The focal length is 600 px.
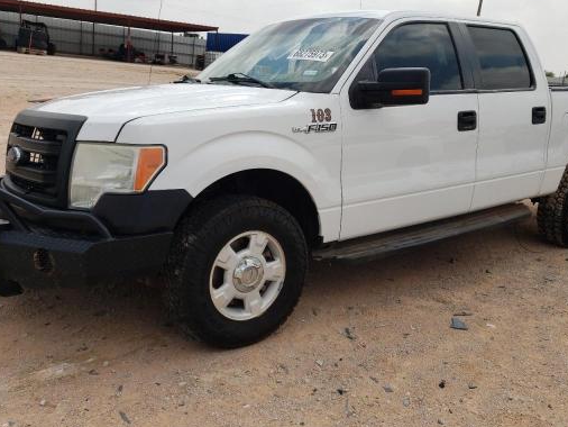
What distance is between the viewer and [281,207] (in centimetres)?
329

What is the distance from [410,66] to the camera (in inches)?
152

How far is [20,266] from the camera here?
281cm

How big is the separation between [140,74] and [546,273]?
2292cm

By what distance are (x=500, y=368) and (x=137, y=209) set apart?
2.05 m

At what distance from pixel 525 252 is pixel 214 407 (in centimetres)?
354

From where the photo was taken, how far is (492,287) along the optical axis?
4.39 m

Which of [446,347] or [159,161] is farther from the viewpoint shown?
[446,347]

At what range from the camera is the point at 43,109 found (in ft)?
10.5

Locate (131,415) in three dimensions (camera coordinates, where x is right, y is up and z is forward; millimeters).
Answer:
(-668, -885, 2666)

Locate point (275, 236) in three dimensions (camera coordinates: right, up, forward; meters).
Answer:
(-0.04, -0.12, 3.18)

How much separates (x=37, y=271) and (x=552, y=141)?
4026mm

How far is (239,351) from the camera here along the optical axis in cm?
324

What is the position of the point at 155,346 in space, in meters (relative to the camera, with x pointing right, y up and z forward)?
(-0.69, -0.72, 3.27)

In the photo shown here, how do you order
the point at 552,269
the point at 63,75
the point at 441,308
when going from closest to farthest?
1. the point at 441,308
2. the point at 552,269
3. the point at 63,75

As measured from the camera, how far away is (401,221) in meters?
3.85

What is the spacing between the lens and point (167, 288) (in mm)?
2989

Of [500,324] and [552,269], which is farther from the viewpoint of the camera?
[552,269]

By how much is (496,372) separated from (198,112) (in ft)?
6.69

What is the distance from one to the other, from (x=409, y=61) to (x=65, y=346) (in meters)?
2.68

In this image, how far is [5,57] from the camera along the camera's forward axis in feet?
80.3

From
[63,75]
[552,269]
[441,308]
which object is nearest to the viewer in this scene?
[441,308]

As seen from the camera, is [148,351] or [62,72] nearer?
[148,351]
